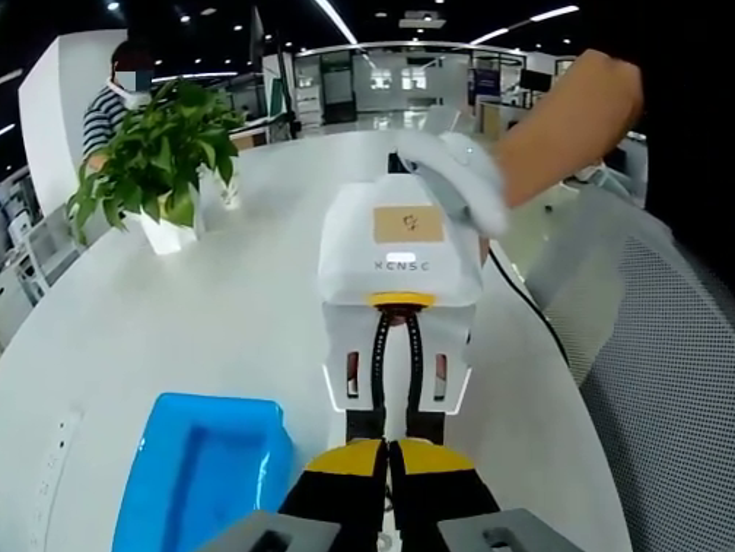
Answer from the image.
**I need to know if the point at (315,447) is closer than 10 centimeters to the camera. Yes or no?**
no

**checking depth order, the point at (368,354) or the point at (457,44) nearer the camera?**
the point at (368,354)

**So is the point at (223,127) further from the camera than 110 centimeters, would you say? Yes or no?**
no

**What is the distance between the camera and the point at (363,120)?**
559.8 centimeters

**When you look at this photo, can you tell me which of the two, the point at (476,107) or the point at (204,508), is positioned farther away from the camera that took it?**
the point at (476,107)

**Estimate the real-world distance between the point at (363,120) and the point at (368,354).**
627.6 centimeters

